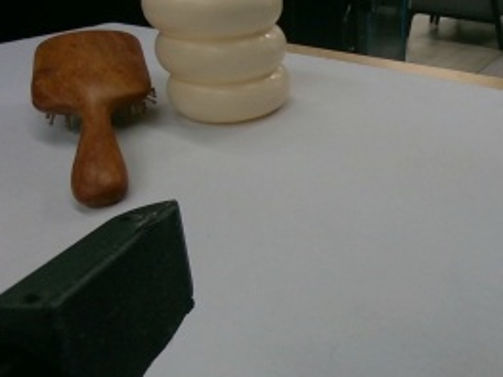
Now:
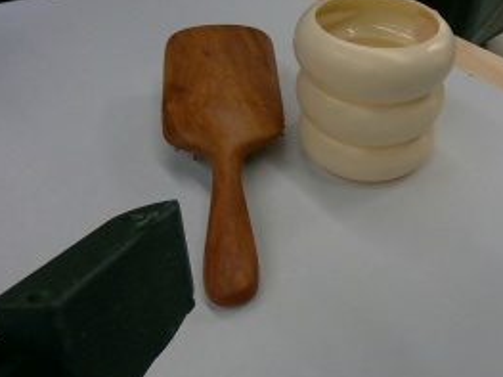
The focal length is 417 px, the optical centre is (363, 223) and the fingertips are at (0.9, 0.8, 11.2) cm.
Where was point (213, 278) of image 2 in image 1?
[79, 178]
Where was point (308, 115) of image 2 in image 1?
[173, 73]
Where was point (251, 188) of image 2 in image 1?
[126, 140]
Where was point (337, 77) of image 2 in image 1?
[184, 16]
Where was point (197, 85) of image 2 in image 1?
[65, 64]
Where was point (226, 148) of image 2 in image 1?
[93, 99]
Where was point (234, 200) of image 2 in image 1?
[102, 131]
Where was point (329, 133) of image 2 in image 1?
[192, 80]
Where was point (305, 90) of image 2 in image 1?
[164, 50]
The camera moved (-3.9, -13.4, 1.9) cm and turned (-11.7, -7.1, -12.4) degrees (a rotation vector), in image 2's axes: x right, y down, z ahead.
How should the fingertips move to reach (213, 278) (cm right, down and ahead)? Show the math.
Same point in image 1: (79, 178)
Lens distortion: small
Corrected for the turn = (79, 178) rotated by (11.7, 7.1, 12.4) degrees = (160, 41)
Shift in y = 41 - 278 = -237 px
Pixels from centre = 41 - 223 = -182 px
Depth = (focal length * move down - pixels from centre * move ahead) / shift = (417 * (-13.4) - (-182) * 1.9) / (-237) = (-5587.8 - (-345.8)) / (-237) = -5242 / (-237) = 22.1 cm
Right of the camera = (x - centre x) * depth / focal length = (213 - 363) * 22.1 / 417 = -7.9 cm
Down from the camera = (y - centre y) * depth / focal length = (278 - 223) * 22.1 / 417 = 2.9 cm
From the fingertips = (right, down, depth) - fingertips = (-7.9, 2.9, 22.1) - (0.9, 0.8, 11.2) = (-8.8, 2.1, 10.9) cm
Between the fingers? no
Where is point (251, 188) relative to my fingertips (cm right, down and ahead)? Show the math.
Same point in image 1: (126, 140)
Lens distortion: small
Corrected for the turn = (126, 140) rotated by (11.7, 7.1, 12.4) degrees = (208, 9)
Shift in y = 9 - 188 = -179 px
Pixels from centre = 9 - 223 = -214 px
Depth = (focal length * move down - pixels from centre * move ahead) / shift = (417 * (-13.4) - (-214) * 1.9) / (-179) = (-5587.8 - (-406.6)) / (-179) = -5181.2 / (-179) = 28.9 cm
Right of the camera = (x - centre x) * depth / focal length = (251 - 363) * 28.9 / 417 = -7.8 cm
Down from the camera = (y - centre y) * depth / focal length = (188 - 223) * 28.9 / 417 = -2.4 cm
From the fingertips = (right, down, depth) - fingertips = (-7.8, -2.4, 28.9) - (0.9, 0.8, 11.2) = (-8.7, -3.2, 17.7) cm
Between the fingers? no
